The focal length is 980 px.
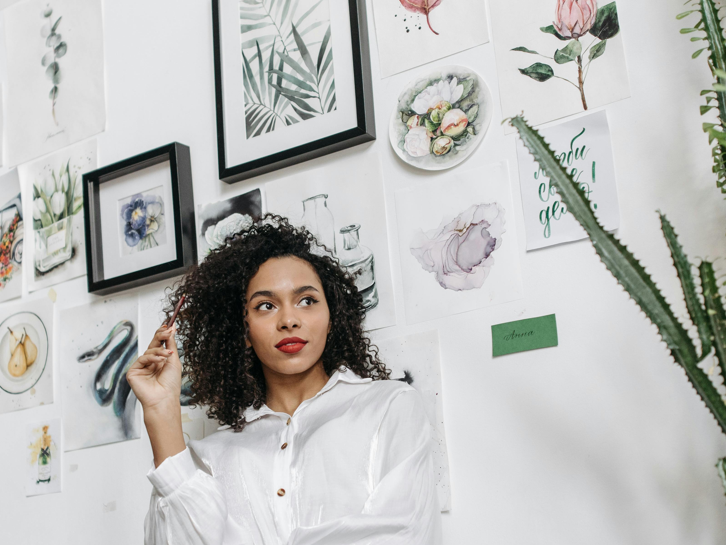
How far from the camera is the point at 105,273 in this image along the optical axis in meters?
2.00

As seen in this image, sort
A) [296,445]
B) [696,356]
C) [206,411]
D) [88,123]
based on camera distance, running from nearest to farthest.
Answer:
[696,356]
[296,445]
[206,411]
[88,123]

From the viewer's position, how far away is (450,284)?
1.64 metres

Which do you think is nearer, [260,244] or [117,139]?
[260,244]

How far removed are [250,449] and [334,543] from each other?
0.25 m

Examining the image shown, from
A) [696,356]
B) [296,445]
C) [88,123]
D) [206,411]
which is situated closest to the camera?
[696,356]

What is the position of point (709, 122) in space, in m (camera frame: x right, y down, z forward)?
(0.50, -0.22, 1.47)

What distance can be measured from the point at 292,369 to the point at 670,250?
23.5 inches

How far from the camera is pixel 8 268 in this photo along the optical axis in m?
2.19

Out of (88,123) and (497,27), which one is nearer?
(497,27)

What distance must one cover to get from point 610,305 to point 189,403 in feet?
2.37

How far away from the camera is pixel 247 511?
145cm

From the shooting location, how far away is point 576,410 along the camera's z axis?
1.51m

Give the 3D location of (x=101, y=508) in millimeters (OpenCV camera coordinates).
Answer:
(-533, 480, 1935)

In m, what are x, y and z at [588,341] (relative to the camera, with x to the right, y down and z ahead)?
(0.34, 0.11, 1.52)

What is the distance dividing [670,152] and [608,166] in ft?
0.30

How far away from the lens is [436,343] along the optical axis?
1.64 m

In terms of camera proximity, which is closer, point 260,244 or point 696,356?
point 696,356

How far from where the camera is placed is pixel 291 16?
1.90 m

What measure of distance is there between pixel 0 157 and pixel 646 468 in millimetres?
1633

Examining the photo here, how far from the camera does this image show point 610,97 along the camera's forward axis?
5.17 feet

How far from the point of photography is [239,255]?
1.64 meters

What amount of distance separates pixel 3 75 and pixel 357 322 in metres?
1.26
